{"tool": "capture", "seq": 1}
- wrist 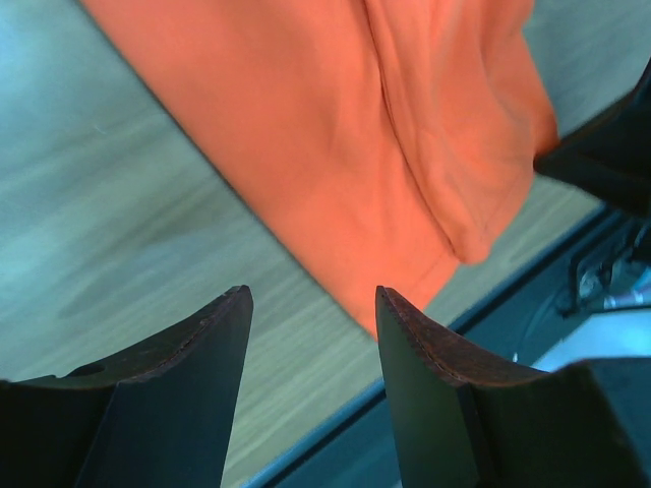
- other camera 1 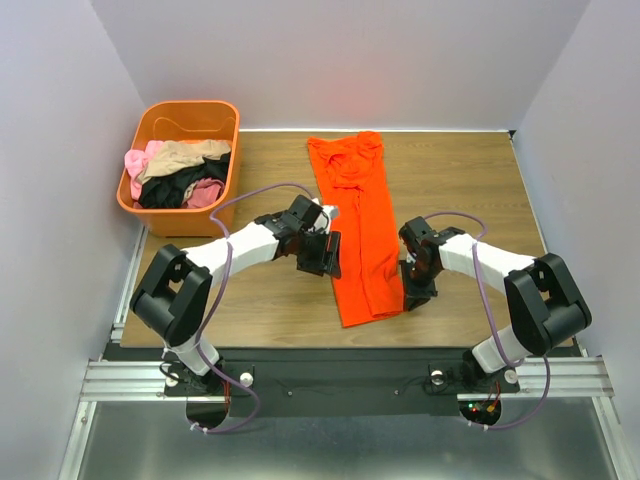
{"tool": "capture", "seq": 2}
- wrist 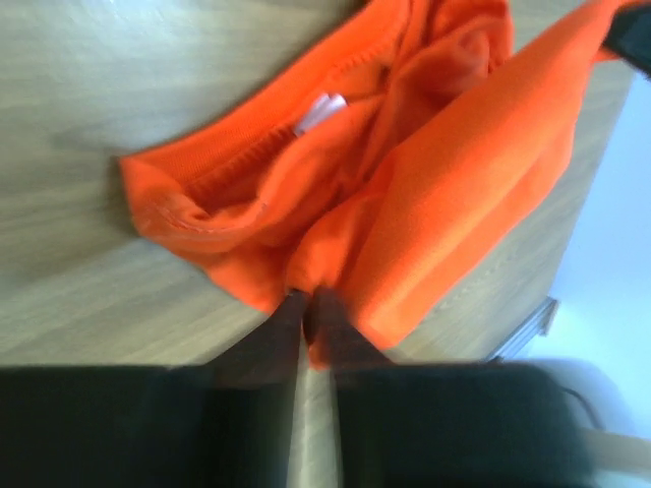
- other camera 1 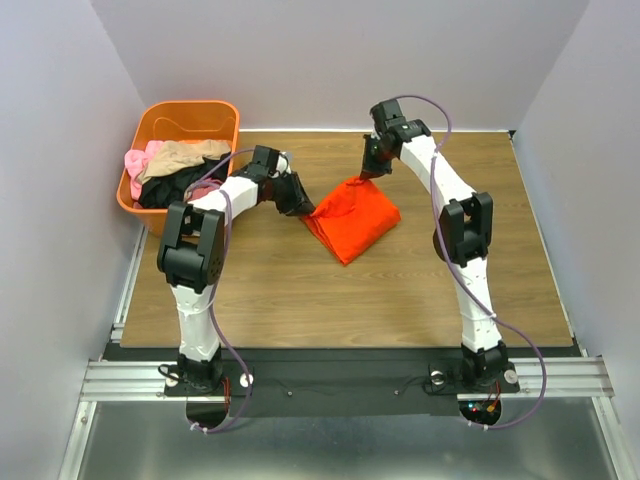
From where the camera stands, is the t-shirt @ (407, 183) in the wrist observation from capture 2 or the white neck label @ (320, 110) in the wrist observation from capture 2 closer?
t-shirt
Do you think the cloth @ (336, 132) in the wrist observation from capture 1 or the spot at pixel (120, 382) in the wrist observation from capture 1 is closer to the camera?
spot at pixel (120, 382) in the wrist observation from capture 1
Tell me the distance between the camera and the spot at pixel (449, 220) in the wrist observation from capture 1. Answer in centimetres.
23.6
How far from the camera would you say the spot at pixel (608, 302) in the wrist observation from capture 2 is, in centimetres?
68.6
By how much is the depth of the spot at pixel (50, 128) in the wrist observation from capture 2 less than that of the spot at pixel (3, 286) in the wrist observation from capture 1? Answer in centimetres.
2.8
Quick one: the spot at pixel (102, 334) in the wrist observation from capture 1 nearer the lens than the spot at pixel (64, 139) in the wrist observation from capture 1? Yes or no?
No.
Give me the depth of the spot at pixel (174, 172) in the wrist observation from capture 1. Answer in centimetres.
16.2
